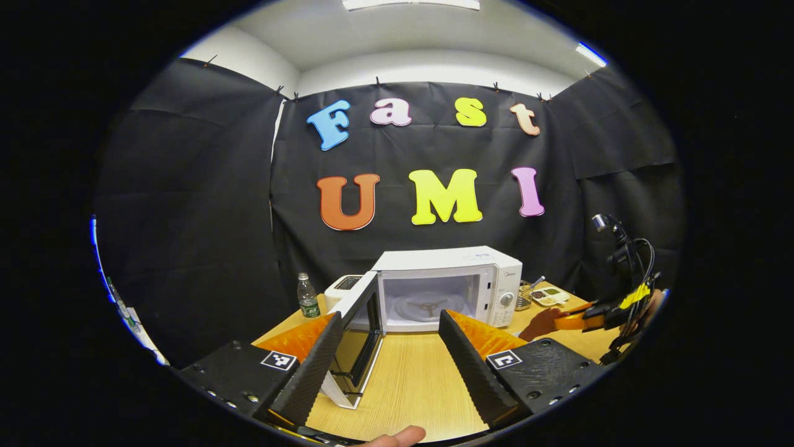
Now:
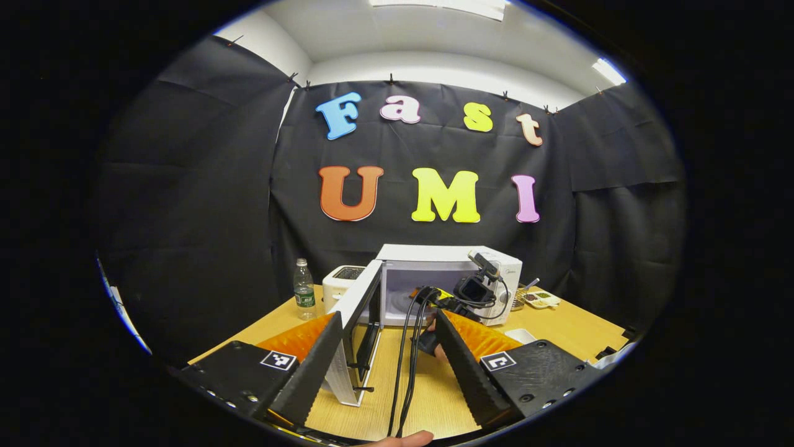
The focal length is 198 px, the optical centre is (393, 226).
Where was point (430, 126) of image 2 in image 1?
[423, 126]
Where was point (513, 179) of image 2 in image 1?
[514, 172]
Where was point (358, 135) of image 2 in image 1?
[351, 143]
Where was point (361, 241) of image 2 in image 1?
[365, 249]
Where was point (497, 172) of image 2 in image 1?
[496, 166]
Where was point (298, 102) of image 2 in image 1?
[289, 115]
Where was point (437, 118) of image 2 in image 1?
[428, 117]
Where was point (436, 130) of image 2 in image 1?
[429, 129]
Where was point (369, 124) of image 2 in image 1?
[361, 131]
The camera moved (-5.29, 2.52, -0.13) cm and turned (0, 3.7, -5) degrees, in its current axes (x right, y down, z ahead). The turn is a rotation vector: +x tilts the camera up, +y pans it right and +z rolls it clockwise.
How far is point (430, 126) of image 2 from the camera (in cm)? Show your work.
Same point in image 1: (423, 126)
Lens distortion: too large to triangulate
Estimated depth: about 92.0 cm
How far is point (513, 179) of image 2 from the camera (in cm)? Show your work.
Same point in image 1: (514, 172)
Lens distortion: too large to triangulate
Estimated depth: about 88.6 cm
